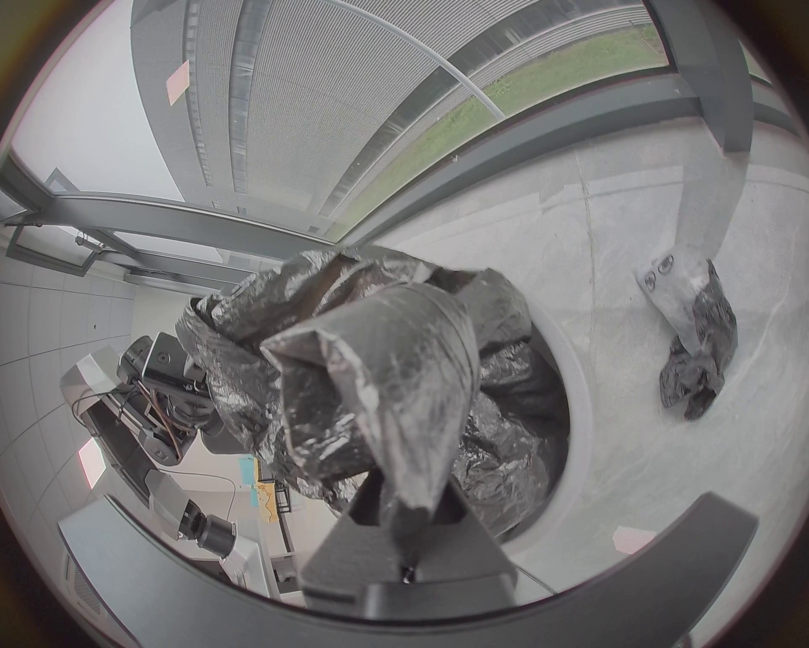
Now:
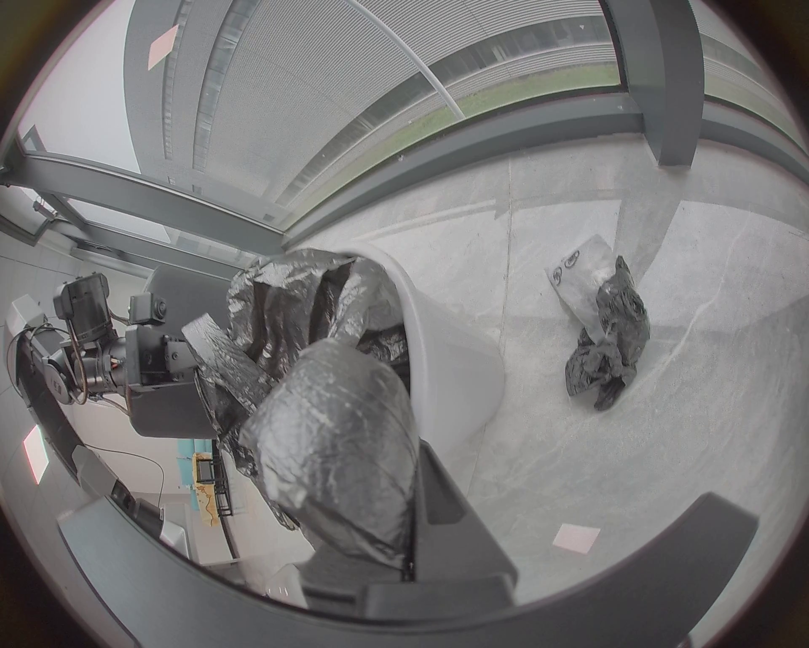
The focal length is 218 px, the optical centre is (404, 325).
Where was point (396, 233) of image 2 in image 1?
[461, 237]
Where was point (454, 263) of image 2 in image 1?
[533, 267]
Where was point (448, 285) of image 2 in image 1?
[529, 291]
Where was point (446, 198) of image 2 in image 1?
[513, 197]
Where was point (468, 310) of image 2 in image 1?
[553, 318]
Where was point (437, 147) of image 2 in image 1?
[494, 143]
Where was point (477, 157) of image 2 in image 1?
[540, 151]
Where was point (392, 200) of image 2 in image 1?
[450, 203]
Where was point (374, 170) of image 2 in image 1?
[426, 173]
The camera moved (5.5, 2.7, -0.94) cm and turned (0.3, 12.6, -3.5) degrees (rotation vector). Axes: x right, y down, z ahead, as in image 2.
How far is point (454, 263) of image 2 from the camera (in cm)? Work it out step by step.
Match in image 1: (533, 267)
Lens distortion: too large to triangulate
Depth ≈ 37.7 cm
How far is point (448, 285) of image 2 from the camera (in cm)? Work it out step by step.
Match in image 1: (529, 291)
Lens distortion: too large to triangulate
Depth ≈ 37.9 cm
